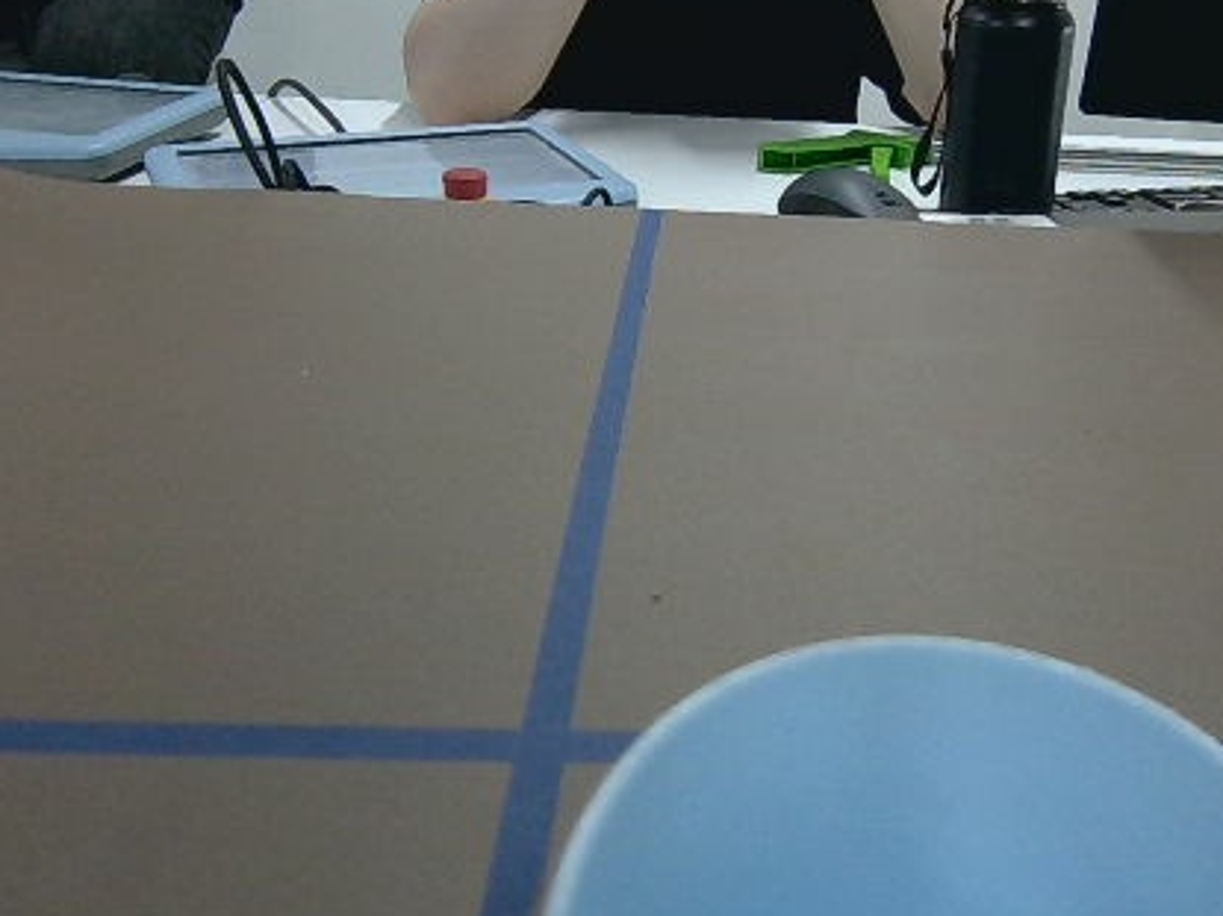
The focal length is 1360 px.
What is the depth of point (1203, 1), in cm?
74.2
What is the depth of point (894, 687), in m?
0.17
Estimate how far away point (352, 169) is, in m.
0.95
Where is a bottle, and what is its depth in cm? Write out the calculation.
Pixel: (1015, 27)
Edge pixels: (953, 68), (1067, 77)
Span in pixels = sqrt((1067 - 953)**2 + (77 - 68)**2) = 114 px
True span ~ 6.7 cm
Depth = focal length * true span / span in pixels = 1360 * 6.7 / 114 = 79.9 cm
